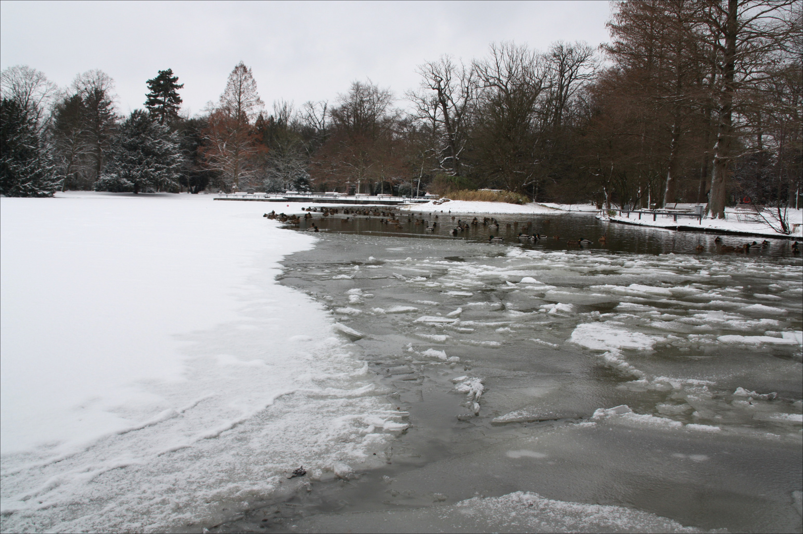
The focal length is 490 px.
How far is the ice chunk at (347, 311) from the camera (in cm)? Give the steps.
Endpoints: (335, 309), (362, 312)
Real size ≈ 29.4 cm
Apparent size = √((362 − 335)² + (312 − 309)²) = 27 px
Distance = focal length × real size ÷ apparent size = 490 × 29.4 ÷ 27 = 533.6 cm
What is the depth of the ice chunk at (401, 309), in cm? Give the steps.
Endpoints: (385, 310), (417, 308)
Real size ≈ 35.2 cm
Apparent size = √((417 − 385)² + (310 − 308)²) = 32 px
Distance = focal length × real size ÷ apparent size = 490 × 35.2 ÷ 32 = 539.0 cm
